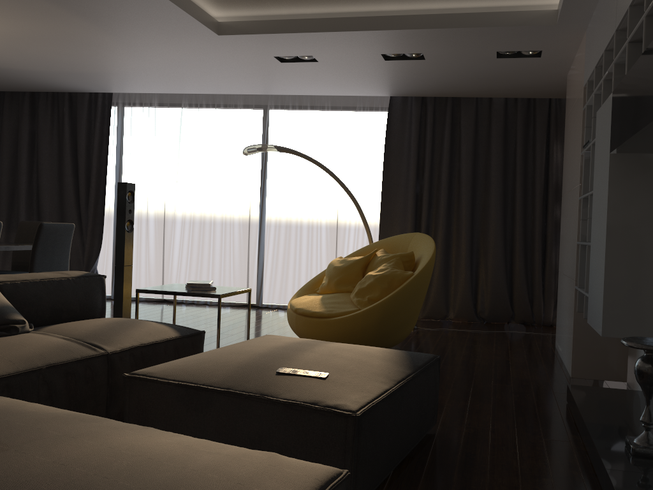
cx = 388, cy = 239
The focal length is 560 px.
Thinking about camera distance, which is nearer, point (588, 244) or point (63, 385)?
point (63, 385)

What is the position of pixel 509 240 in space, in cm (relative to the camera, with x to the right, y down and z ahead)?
(137, 1, 636)

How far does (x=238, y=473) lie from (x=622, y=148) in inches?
90.4

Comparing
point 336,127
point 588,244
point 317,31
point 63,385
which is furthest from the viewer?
point 336,127

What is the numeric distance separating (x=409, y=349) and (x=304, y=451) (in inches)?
114

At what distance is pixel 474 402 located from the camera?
3.35 m

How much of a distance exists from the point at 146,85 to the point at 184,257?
210 centimetres

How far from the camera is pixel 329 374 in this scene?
2248 mm

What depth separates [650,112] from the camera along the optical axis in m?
2.14

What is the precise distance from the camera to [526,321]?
21.0 ft

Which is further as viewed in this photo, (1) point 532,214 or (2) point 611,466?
(1) point 532,214

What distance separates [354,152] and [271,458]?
5.48 m

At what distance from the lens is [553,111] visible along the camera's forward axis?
6102mm

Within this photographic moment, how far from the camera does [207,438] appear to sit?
2.09 meters

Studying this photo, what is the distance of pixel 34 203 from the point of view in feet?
23.1

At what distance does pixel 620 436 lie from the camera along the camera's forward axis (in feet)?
8.43

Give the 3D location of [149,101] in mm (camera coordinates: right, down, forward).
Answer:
(-2967, -1711, 6978)

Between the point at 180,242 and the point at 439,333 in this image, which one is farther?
the point at 180,242

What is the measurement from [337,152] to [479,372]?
3595mm

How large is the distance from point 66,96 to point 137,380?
5942mm

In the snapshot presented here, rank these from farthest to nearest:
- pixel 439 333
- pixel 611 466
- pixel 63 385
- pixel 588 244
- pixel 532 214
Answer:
pixel 532 214
pixel 439 333
pixel 588 244
pixel 63 385
pixel 611 466

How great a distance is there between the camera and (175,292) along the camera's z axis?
3596 millimetres

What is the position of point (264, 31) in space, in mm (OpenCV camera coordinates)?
(-964, -1619, 4373)
